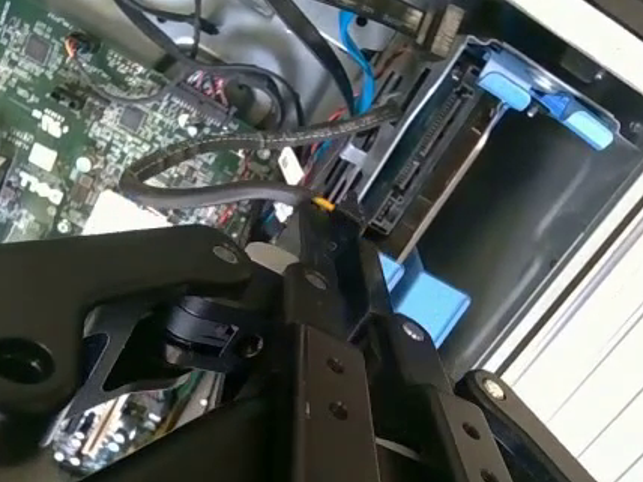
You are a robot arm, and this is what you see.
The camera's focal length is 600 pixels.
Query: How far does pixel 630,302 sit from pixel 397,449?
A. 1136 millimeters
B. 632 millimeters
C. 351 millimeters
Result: C.
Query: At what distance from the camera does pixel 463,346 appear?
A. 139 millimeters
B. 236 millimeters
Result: B.
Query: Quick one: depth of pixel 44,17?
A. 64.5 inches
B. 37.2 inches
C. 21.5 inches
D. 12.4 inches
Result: D.
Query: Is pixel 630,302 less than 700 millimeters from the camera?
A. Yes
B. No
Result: A.
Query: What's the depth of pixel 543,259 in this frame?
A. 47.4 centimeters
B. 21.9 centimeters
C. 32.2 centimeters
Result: B.
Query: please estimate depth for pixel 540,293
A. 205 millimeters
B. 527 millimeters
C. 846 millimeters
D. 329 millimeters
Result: A.
